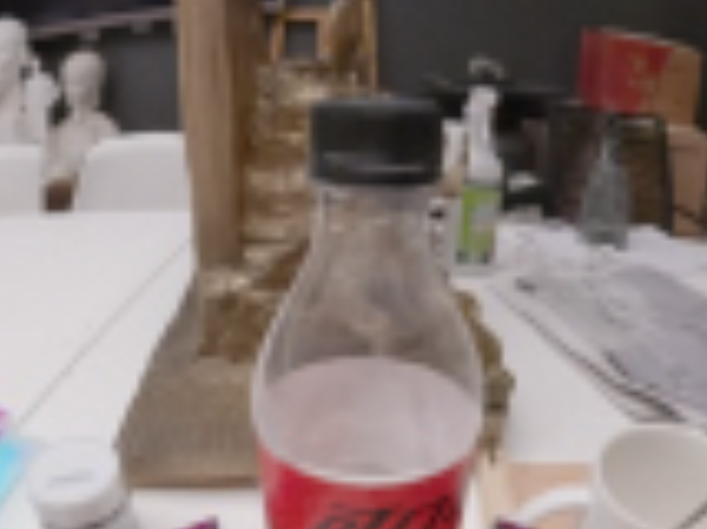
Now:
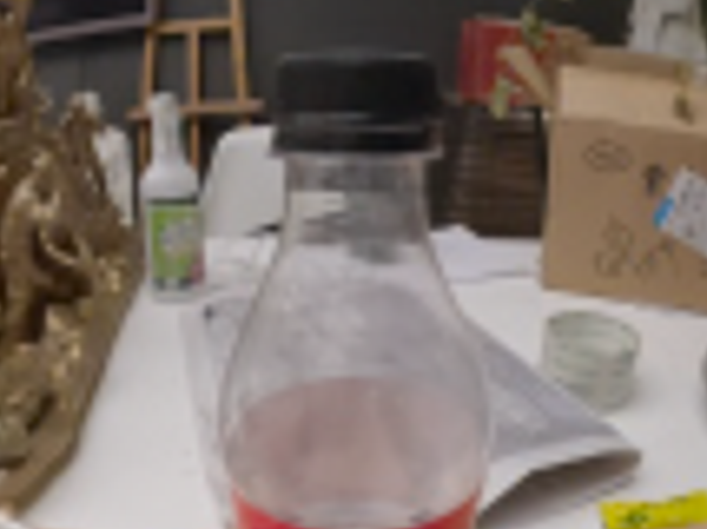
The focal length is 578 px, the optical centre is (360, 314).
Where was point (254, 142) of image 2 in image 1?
hidden
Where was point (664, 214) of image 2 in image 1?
out of view
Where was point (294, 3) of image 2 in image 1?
[420, 0]
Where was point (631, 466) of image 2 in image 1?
out of view
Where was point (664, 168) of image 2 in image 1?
out of view
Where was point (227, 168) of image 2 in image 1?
hidden
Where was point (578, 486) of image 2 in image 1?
out of view
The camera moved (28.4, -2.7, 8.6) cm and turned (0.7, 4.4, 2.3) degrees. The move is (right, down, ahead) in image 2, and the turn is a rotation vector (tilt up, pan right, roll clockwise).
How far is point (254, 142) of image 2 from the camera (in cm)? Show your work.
Same point in image 1: hidden, so can't triangulate
Depth ≈ 151.0 cm
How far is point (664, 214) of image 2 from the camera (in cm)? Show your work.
Same point in image 1: out of view, so can't triangulate
Depth ≈ 59.1 cm
